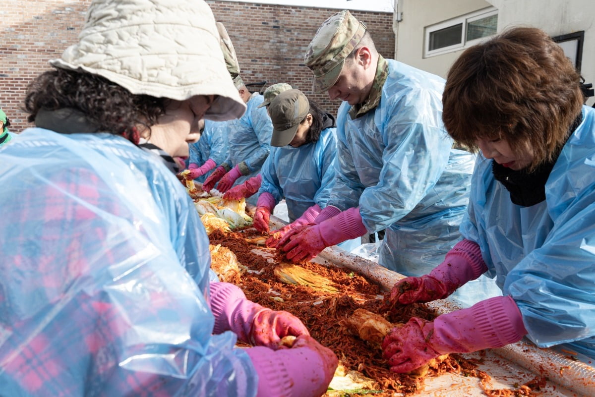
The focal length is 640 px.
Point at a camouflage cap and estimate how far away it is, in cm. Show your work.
Pixel: (332, 48)
Endpoints: (312, 89), (350, 12)
Apparent size = √((350 − 312)² + (89 − 12)²) = 86 px
Actual size ≈ 24.9 cm
Distance from the camera = focal length × actual size ÷ apparent size = 640 × 24.9 ÷ 86 = 185.3 cm
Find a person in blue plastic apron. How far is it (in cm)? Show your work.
Pixel: (386, 157)
Endpoints: (343, 10), (460, 300)
Apparent size = √((460 − 343)² + (300 − 10)²) = 313 px
Actual size ≈ 93.8 cm
Distance from the camera = focal length × actual size ÷ apparent size = 640 × 93.8 ÷ 313 = 191.8 cm
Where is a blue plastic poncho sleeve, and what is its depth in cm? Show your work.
Pixel: (395, 151)
Endpoints: (366, 227), (426, 81)
Apparent size = √((426 − 366)² + (227 − 81)²) = 158 px
Actual size ≈ 45.2 cm
Distance from the camera = focal length × actual size ÷ apparent size = 640 × 45.2 ÷ 158 = 183.1 cm
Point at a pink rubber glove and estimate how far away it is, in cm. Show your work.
Pixel: (454, 333)
Endpoints: (384, 352), (521, 315)
Apparent size = √((521 − 384)² + (352 − 315)²) = 142 px
Actual size ≈ 29.3 cm
Distance from the camera = focal length × actual size ÷ apparent size = 640 × 29.3 ÷ 142 = 132.1 cm
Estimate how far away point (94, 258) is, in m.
0.942
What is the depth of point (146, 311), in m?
0.952
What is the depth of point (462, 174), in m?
1.994
